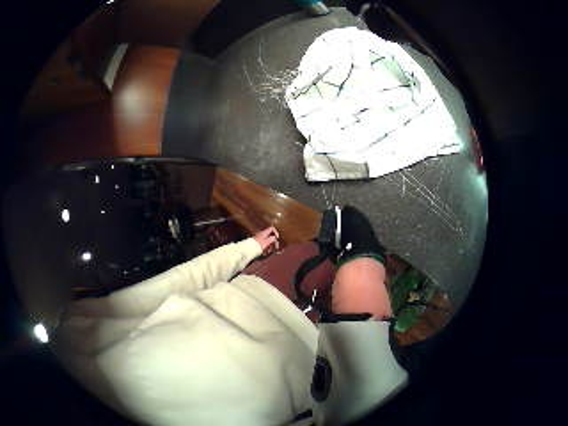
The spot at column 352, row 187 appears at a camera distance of 0.20 m.
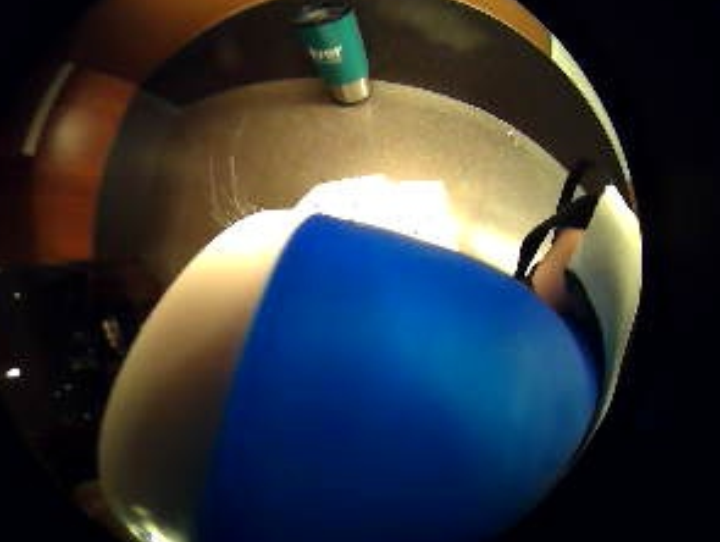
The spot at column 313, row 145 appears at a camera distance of 0.27 m.
